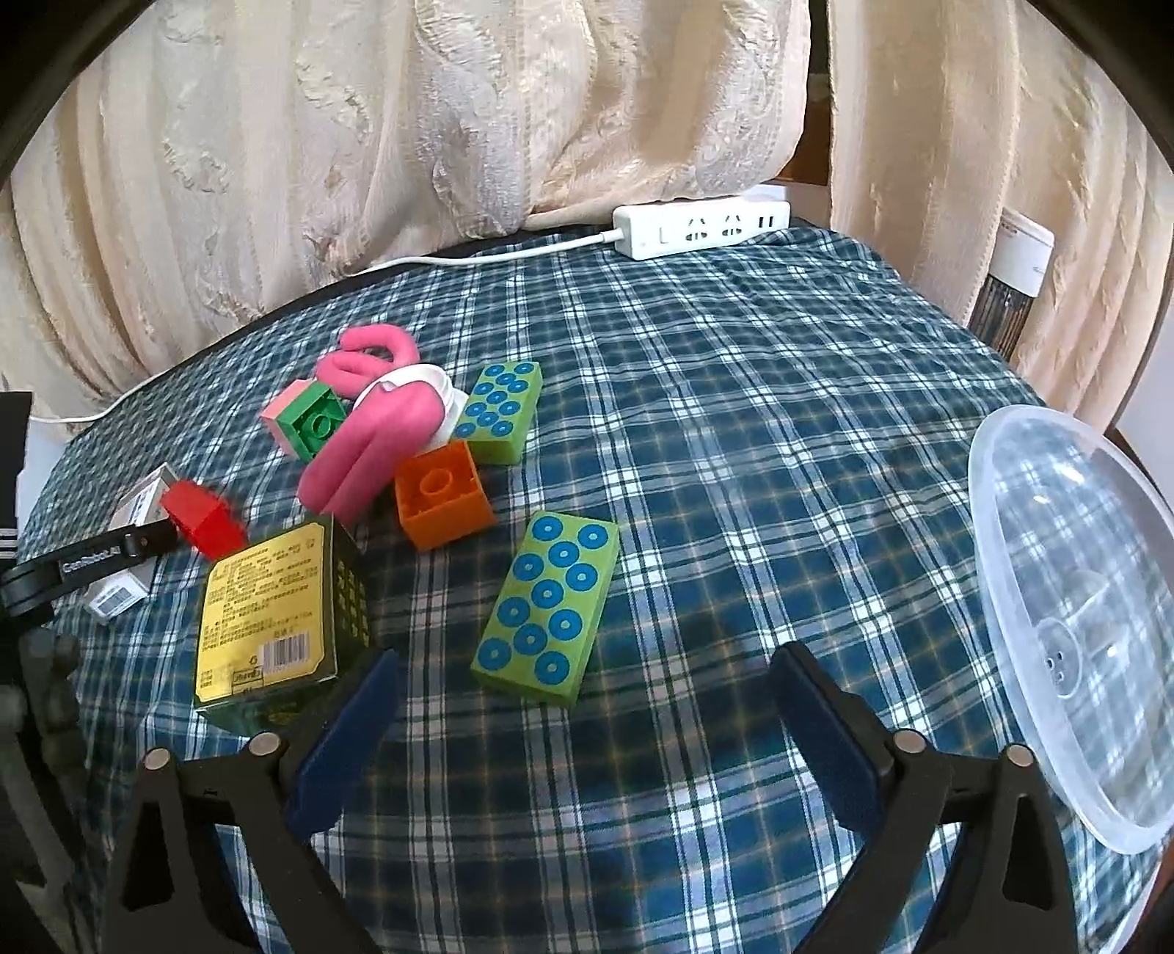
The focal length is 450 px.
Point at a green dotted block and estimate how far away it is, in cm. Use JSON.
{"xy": [547, 612], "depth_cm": 13.2}
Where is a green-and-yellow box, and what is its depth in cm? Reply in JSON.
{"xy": [282, 624], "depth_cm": 11.5}
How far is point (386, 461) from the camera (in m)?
0.15
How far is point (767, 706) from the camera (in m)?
0.12
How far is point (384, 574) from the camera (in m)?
0.16
